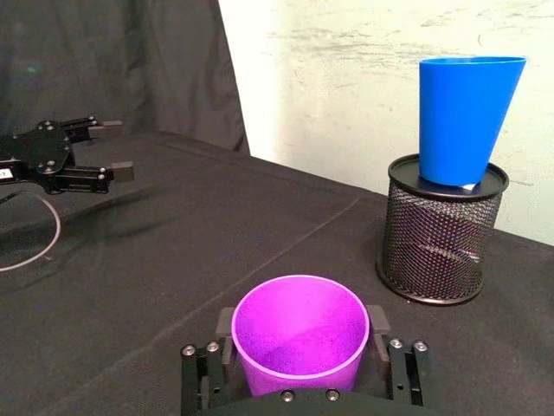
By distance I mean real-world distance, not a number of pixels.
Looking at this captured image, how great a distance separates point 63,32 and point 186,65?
257mm

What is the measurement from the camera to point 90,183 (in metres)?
0.313

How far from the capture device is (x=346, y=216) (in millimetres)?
406

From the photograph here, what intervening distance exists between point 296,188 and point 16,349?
35.0 cm

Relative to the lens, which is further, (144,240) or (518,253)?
(144,240)

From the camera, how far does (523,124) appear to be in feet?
1.747

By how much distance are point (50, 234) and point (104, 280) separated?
0.460 ft

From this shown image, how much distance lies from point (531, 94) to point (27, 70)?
881 millimetres

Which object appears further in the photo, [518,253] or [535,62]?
[535,62]

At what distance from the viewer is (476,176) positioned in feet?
0.784

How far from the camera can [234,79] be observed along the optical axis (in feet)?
2.840

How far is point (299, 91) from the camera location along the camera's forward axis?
85.6 centimetres

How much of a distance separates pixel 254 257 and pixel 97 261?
0.542 feet

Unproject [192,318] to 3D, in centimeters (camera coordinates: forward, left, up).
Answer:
(27.3, 6.7, -8.8)

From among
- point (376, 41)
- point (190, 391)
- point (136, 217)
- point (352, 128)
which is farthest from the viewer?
point (352, 128)

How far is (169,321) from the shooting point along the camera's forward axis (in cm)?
27.1

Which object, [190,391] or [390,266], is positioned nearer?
[190,391]

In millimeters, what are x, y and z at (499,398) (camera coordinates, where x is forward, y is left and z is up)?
(199, -131, -112)

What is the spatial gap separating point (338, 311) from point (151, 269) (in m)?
0.231

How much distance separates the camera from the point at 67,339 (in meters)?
0.261

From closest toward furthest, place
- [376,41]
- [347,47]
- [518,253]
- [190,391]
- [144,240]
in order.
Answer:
[190,391]
[518,253]
[144,240]
[376,41]
[347,47]

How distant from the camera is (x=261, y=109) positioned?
3.238 ft

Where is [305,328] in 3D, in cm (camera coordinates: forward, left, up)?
(17.3, -1.5, -6.0)
